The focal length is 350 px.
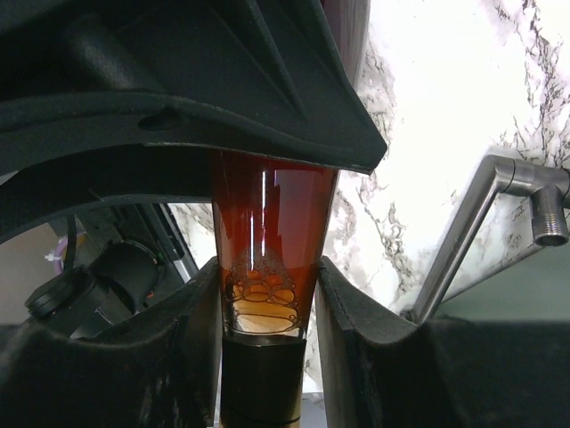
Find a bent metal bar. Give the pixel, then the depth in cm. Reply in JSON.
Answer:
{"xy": [463, 232], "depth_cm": 28.4}

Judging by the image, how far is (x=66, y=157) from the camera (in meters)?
0.121

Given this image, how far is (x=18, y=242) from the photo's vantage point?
391mm

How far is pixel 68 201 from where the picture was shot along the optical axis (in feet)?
0.390

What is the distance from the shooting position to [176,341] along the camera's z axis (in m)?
0.072

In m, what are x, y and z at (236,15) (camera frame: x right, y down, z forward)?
(-0.012, -0.049, 0.084)

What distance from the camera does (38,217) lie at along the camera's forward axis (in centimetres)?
11.4

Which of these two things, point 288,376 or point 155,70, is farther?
point 288,376

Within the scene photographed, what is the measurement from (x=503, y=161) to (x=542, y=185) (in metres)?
0.032

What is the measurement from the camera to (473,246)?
31.4cm

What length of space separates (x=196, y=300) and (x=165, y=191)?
60mm

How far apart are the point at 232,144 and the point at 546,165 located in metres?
0.283

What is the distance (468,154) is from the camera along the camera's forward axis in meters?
0.275

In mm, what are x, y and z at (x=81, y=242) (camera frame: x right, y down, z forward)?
(-222, 27, 373)

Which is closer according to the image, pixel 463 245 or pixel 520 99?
pixel 520 99

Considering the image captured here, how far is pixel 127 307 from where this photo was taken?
0.300 meters

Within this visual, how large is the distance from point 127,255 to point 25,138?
314 mm

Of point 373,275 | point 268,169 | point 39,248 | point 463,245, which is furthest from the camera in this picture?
point 39,248
